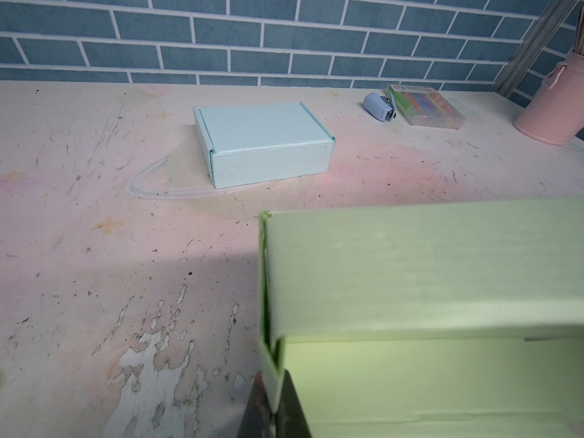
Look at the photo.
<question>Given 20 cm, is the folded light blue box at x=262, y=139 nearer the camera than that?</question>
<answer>no</answer>
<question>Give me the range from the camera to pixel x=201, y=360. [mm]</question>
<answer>~161 mm</answer>
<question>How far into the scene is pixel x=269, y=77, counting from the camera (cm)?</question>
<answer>~54.9 cm</answer>
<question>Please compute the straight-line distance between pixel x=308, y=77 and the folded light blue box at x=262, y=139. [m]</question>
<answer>~0.359 m</answer>
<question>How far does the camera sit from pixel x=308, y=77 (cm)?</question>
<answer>~57.4 cm</answer>
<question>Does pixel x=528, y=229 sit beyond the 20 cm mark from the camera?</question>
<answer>no</answer>
